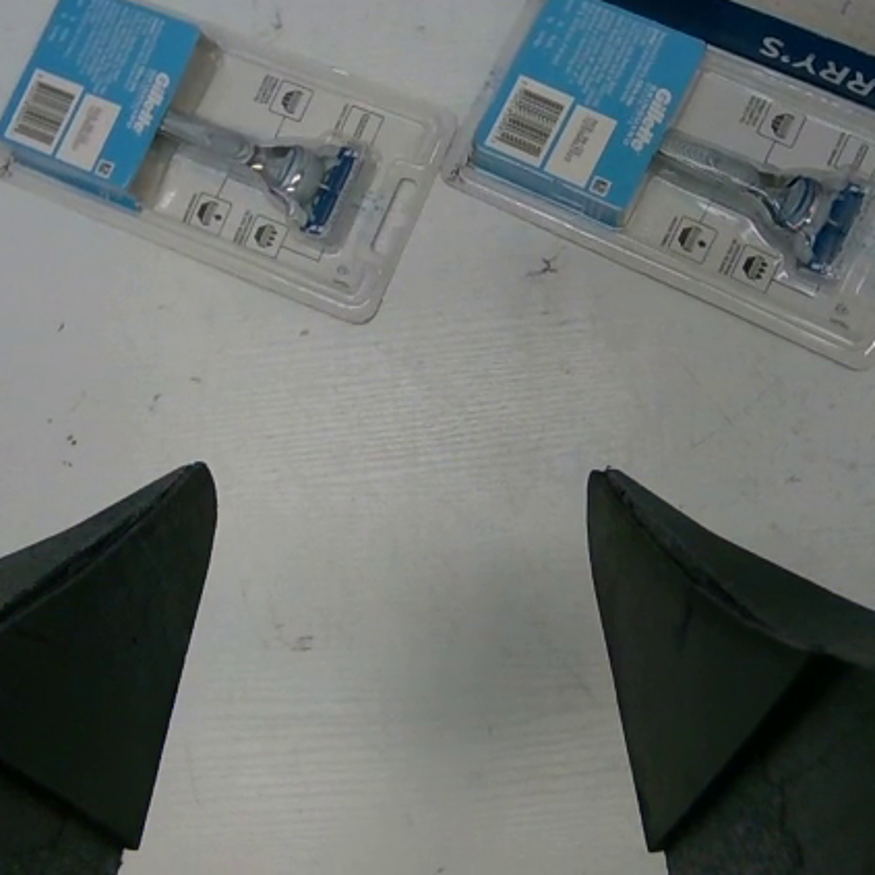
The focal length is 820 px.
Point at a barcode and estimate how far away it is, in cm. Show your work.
Location: (50, 98)
Endpoints: (30, 146), (58, 79)
Span in the image = √((58 - 30)² + (146 - 79)²) = 73 px
Physical span ≈ 3.2 cm
Distance = focal length × physical span / span in the image = 820 × 3.2 / 73 = 35.9 cm
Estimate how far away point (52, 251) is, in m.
0.37
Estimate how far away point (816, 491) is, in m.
0.32
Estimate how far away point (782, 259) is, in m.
0.34
